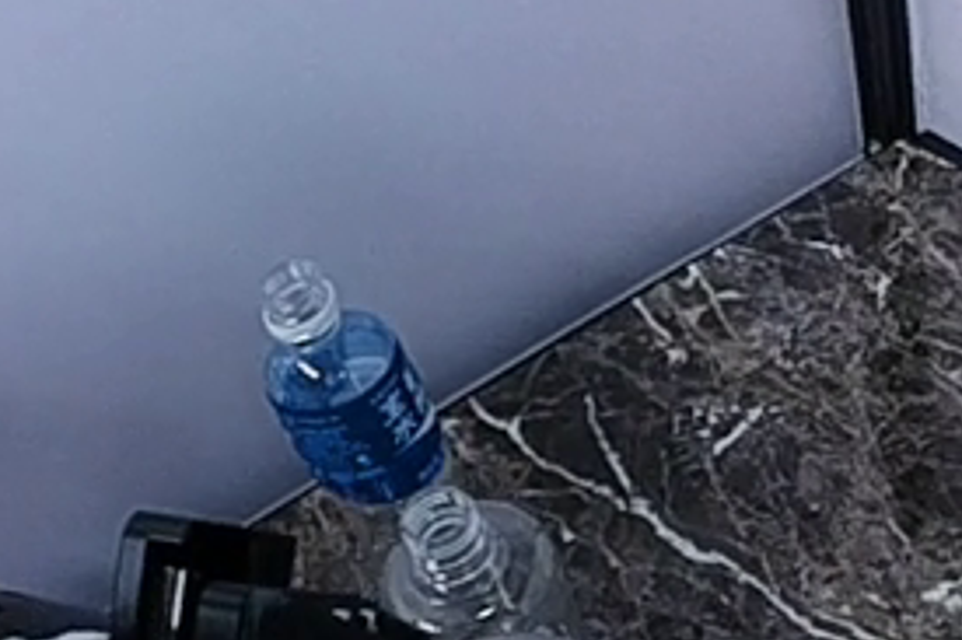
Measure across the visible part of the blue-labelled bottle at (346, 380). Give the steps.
Physical size: about 5.8 cm
Endpoints: (282, 418), (400, 350)
Size in the image = sqrt((400 - 282)^2 + (418 - 350)^2) = 136 px
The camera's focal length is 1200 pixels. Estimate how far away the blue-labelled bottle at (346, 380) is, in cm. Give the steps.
Distance = focal length * physical size / size in the image = 1200 * 5.8 / 136 = 51.2 cm
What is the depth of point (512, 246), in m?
0.724
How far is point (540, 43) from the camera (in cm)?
65.8
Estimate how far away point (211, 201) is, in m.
0.613
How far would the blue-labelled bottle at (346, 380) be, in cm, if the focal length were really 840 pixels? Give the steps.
Distance = focal length * physical size / size in the image = 840 * 5.8 / 136 = 35.8 cm
